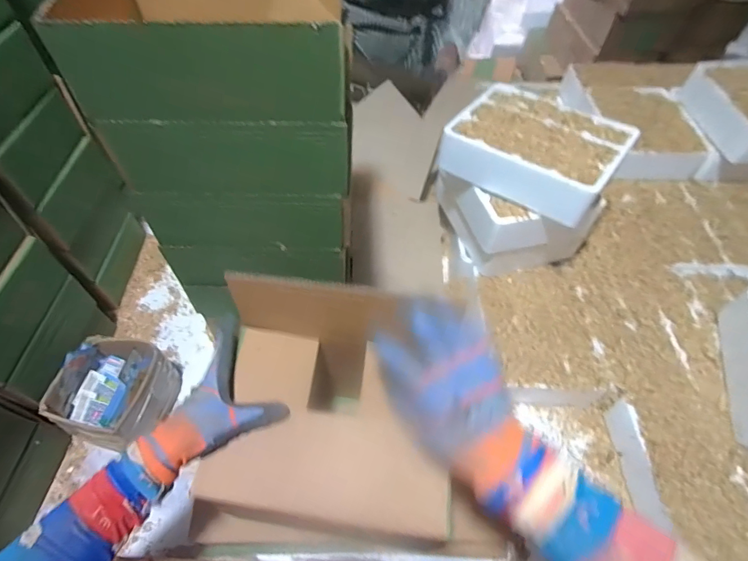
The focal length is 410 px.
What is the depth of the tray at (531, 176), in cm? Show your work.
Edge pixels: (455, 116), (609, 180)
Real size ≈ 26.4 cm
Size in pixels = √((609 − 455)² + (180 − 116)²) = 167 px
Depth = focal length × real size / size in pixels = 410 × 26.4 / 167 = 64.8 cm
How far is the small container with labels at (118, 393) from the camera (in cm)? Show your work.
Edge pixels: (143, 341), (85, 441)
Real size ≈ 18.1 cm
Size in pixels = √((143 − 85)² + (441 − 341)²) = 116 px
Depth = focal length × real size / size in pixels = 410 × 18.1 / 116 = 64.0 cm
